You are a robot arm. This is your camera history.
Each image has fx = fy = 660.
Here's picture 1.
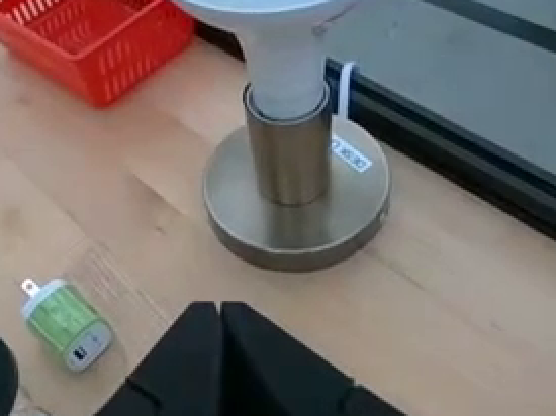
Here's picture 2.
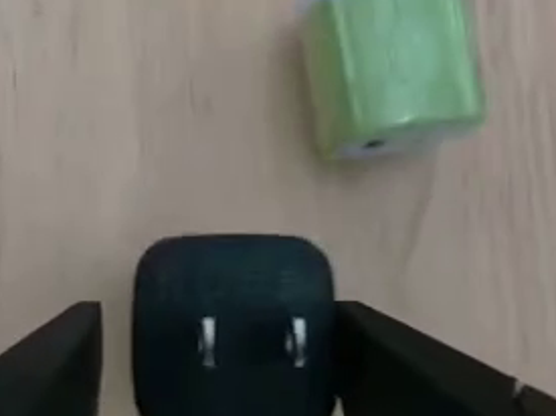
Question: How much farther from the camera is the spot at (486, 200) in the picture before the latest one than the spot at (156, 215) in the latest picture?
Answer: 22.0 cm

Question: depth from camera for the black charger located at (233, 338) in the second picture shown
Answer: 9.6 cm

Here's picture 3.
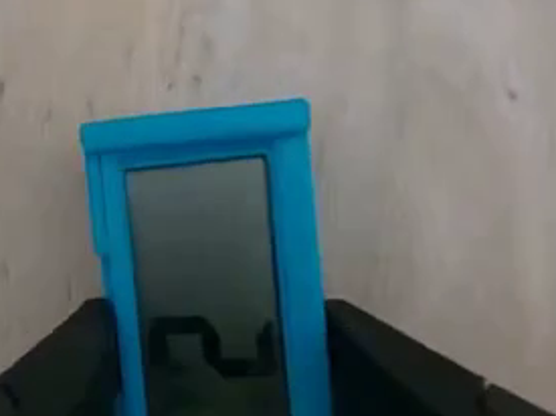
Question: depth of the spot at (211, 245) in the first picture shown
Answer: 35.1 cm

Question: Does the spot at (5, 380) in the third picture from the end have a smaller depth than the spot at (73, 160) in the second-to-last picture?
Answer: no

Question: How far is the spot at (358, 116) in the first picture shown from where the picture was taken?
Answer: 38.8 cm

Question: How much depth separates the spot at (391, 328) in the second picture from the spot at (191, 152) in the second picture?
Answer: 4.4 cm

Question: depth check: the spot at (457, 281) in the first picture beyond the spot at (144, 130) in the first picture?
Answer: no

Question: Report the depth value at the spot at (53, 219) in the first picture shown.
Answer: 36.9 cm

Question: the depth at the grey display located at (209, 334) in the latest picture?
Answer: 9.7 cm

